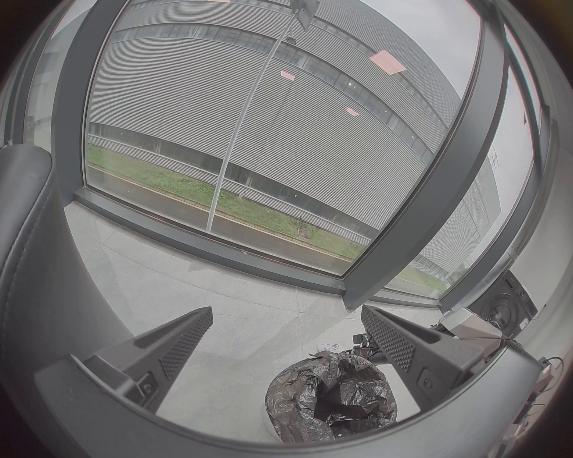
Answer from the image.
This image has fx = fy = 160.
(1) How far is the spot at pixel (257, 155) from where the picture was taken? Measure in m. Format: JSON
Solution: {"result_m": 0.471}
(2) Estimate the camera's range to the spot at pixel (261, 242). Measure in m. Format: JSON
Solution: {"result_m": 0.647}
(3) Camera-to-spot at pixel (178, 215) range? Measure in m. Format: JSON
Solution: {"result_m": 0.553}
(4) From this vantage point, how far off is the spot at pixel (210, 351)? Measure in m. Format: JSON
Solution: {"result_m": 0.335}
